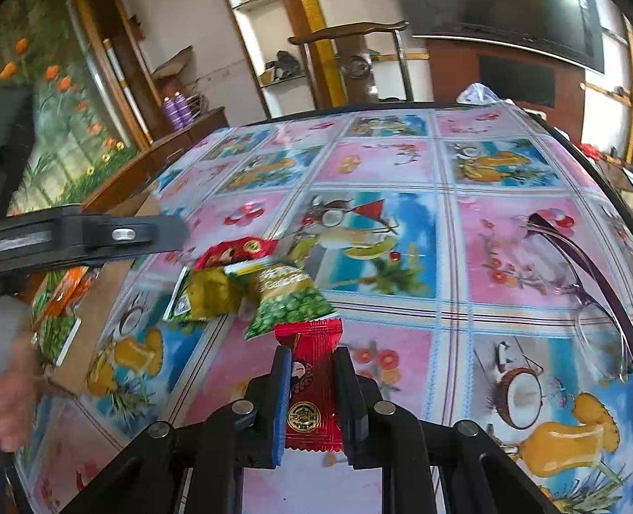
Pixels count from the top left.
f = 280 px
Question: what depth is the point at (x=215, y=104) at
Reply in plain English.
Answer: It's about 154.8 cm away.

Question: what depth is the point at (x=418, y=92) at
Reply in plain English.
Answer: It's about 126.8 cm away.

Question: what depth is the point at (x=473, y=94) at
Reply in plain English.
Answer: It's about 105.4 cm away.

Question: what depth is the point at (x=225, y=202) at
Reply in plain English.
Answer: It's about 32.1 cm away.

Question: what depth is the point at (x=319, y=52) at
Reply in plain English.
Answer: It's about 115.7 cm away.

